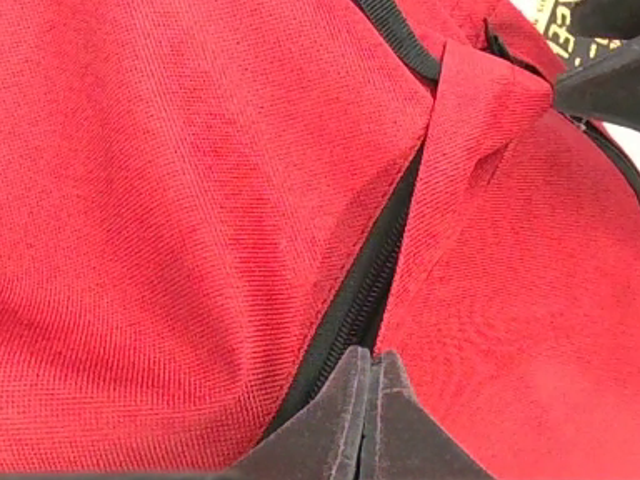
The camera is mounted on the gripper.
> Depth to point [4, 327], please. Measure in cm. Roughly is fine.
Roughly 17 cm.
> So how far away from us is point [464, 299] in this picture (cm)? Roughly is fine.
Roughly 22 cm.
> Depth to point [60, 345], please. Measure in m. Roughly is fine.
Roughly 0.17 m.
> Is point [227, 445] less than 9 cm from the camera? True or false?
False.
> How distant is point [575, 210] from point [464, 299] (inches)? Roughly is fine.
Roughly 3 in.
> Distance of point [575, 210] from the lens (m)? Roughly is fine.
Roughly 0.25 m.
